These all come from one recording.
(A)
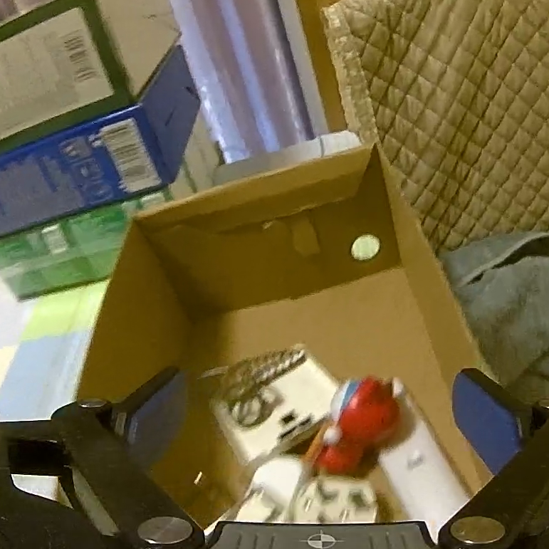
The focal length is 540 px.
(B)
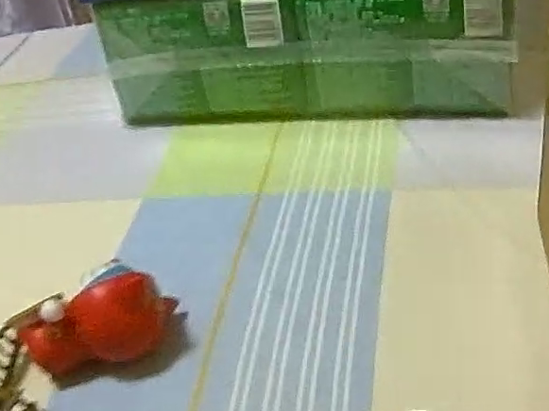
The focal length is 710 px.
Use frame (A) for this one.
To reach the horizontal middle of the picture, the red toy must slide left.
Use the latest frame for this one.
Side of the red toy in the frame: left.
